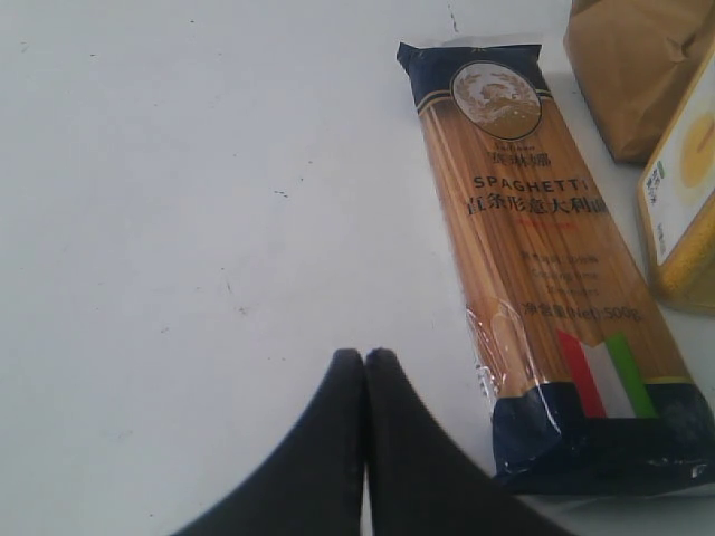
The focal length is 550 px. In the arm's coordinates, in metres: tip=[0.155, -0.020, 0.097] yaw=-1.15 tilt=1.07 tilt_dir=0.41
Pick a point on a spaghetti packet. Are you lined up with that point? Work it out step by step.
Spaghetti packet: pixel (537, 279)
Spot straight below the gripper: (348, 528)
Offset right in the image ~ 0.068 m
Offset up in the image ~ 0.070 m
Image right, in the arm's axes = (cos(yaw), sin(yaw)) = (cos(-1.15), sin(-1.15)) = (0.408, -0.913)
Image up, in the arm's axes = (-sin(yaw), cos(yaw)) = (0.913, 0.408)
Move = offset right * image right + offset up * image up = 0.068 * (0.408, -0.913) + 0.070 * (0.913, 0.408) = (0.092, -0.034) m
New position = tip + move = (0.155, -0.020) + (0.092, -0.034) = (0.247, -0.054) m
Distance to move = sqrt(0.092**2 + (-0.034)**2) = 0.098 m
Lined up (within 0.02 m)? 0.098 >= 0.02, so no
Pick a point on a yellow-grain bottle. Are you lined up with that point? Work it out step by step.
Yellow-grain bottle: pixel (687, 212)
Spot straight below the gripper: (348, 528)
Offset right in the image ~ 0.136 m
Offset up in the image ~ 0.106 m
Image right, in the arm's axes = (cos(yaw), sin(yaw)) = (cos(-1.15), sin(-1.15)) = (0.408, -0.913)
Image up, in the arm's axes = (-sin(yaw), cos(yaw)) = (0.913, 0.408)
Move = offset right * image right + offset up * image up = 0.136 * (0.408, -0.913) + 0.106 * (0.913, 0.408) = (0.152, -0.081) m
New position = tip + move = (0.155, -0.020) + (0.152, -0.081) = (0.307, -0.101) m
Distance to move = sqrt(0.152**2 + (-0.081)**2) = 0.172 m
Lined up (within 0.02 m)? 0.172 >= 0.02, so no
